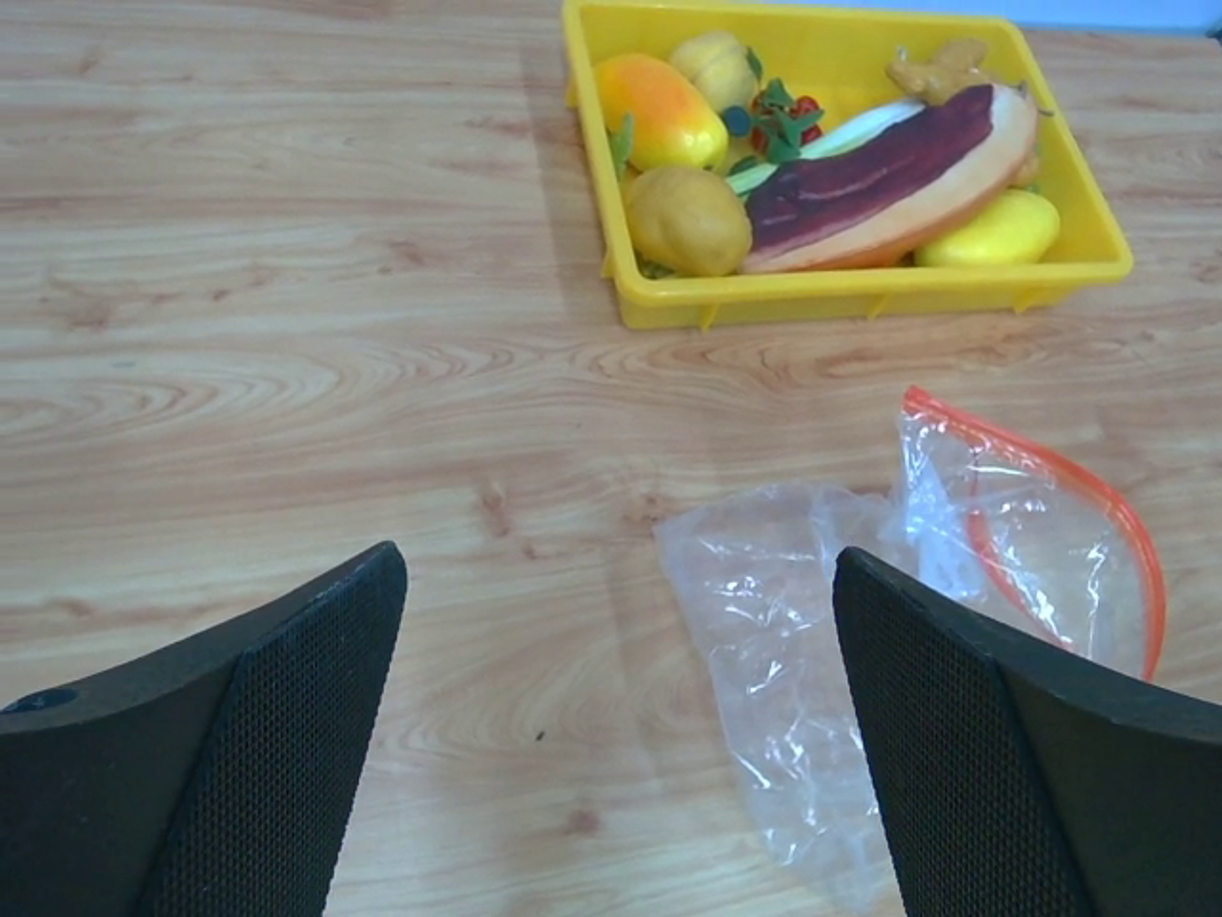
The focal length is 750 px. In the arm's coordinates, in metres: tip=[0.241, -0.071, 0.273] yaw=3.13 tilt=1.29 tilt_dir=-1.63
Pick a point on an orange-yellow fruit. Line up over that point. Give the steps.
Orange-yellow fruit: at (659, 113)
Going straight down, the gripper lands at: (530, 706)
Error right in the image ≈ 0.057 m
Error up in the image ≈ 0.367 m
Image right, in the arm's axes = (cos(yaw), sin(yaw)) = (cos(3.13), sin(3.13)) = (-1.000, 0.012)
Image up, in the arm's axes = (-sin(yaw), cos(yaw)) = (-0.012, -1.000)
Move = error right * image right + error up * image up = 0.057 * (-1.000, 0.012) + 0.367 * (-0.012, -1.000) = (-0.061, -0.366) m
New position = tip + move = (0.241, -0.071) + (-0.061, -0.366) = (0.180, -0.437) m
Length of the move = sqrt((-0.061)^2 + (-0.366)^2) = 0.371 m
Lined up before moving (within 0.02 m)? 0.371 >= 0.02, so no
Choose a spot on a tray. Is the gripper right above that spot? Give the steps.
Tray: at (860, 297)
Going straight down, the gripper lands at: (530, 706)
Error right in the image ≈ 0.197 m
Error up in the image ≈ 0.259 m
Image right, in the arm's axes = (cos(yaw), sin(yaw)) = (cos(3.13), sin(3.13)) = (-1.000, 0.012)
Image up, in the arm's axes = (-sin(yaw), cos(yaw)) = (-0.012, -1.000)
Move = error right * image right + error up * image up = 0.197 * (-1.000, 0.012) + 0.259 * (-0.012, -1.000) = (-0.200, -0.257) m
New position = tip + move = (0.241, -0.071) + (-0.200, -0.257) = (0.041, -0.328) m
Length of the move = sqrt((-0.200)^2 + (-0.257)^2) = 0.326 m
Lined up (within 0.02 m)? 0.326 >= 0.02, so no
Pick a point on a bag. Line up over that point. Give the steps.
Bag: at (802, 631)
Going straight down, the gripper lands at: (530, 706)
Error right in the image ≈ 0.153 m
Error up in the image ≈ 0.047 m
Image right, in the arm's axes = (cos(yaw), sin(yaw)) = (cos(3.13), sin(3.13)) = (-1.000, 0.012)
Image up, in the arm's axes = (-sin(yaw), cos(yaw)) = (-0.012, -1.000)
Move = error right * image right + error up * image up = 0.153 * (-1.000, 0.012) + 0.047 * (-0.012, -1.000) = (-0.154, -0.045) m
New position = tip + move = (0.241, -0.071) + (-0.154, -0.045) = (0.087, -0.116) m
Length of the move = sqrt((-0.154)^2 + (-0.045)^2) = 0.160 m
Lined up before moving (within 0.02 m)? 0.160 >= 0.02, so no
